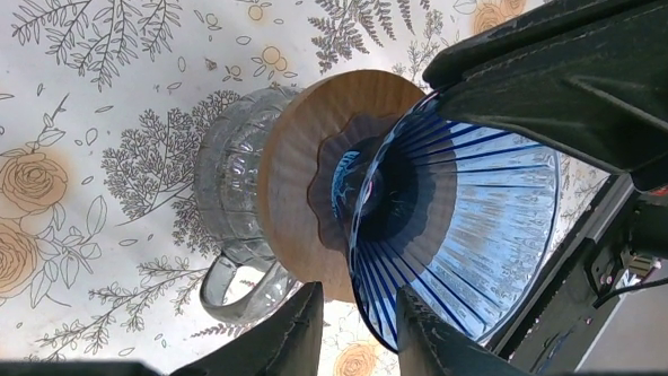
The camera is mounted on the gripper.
Right now, the floral cloth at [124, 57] is 0.177 meters from the gripper tips.
The fingertips would draw even with the blue ribbed filter cone after a forward move of 0.053 meters.
In this image, the blue ribbed filter cone sits on the gripper's right.
